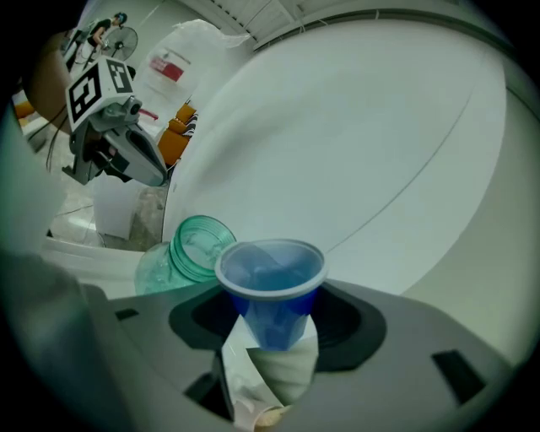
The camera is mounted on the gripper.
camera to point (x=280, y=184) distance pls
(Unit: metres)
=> 0.244 metres
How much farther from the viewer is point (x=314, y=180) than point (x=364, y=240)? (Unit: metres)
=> 0.065 metres
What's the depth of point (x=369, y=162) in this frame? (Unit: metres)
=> 0.155 metres
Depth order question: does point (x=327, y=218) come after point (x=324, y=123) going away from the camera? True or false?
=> false
